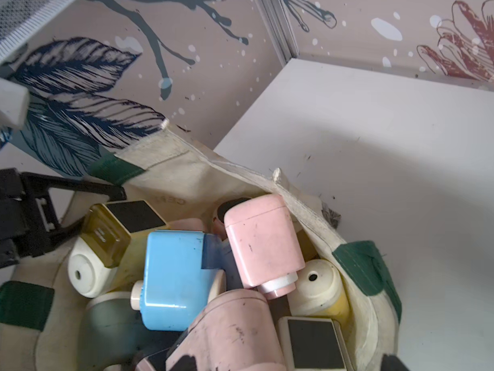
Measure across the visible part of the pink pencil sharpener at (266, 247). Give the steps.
True size ≈ 4.6 cm
Edges: (234, 257), (296, 238)
Size in the image = sqrt((296 - 234)^2 + (257 - 238)^2) = 65 px
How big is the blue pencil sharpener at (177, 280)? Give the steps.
True size ≈ 6.9 cm
Edges: (144, 279), (225, 283)
Size in the image = sqrt((225 - 144)^2 + (283 - 279)^2) = 81 px
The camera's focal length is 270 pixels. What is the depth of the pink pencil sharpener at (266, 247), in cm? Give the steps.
Depth = focal length * true size / size in the image = 270 * 4.6 / 65 = 19.1 cm
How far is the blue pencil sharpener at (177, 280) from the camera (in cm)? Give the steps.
Depth = focal length * true size / size in the image = 270 * 6.9 / 81 = 23.0 cm
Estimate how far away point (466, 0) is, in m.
0.393
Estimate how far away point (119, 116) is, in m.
0.520
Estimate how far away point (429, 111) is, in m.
0.438
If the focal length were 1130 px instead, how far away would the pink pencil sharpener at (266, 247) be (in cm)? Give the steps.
Depth = focal length * true size / size in the image = 1130 * 4.6 / 65 = 80.0 cm
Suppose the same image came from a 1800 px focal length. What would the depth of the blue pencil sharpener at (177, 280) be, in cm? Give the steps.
Depth = focal length * true size / size in the image = 1800 * 6.9 / 81 = 153.3 cm
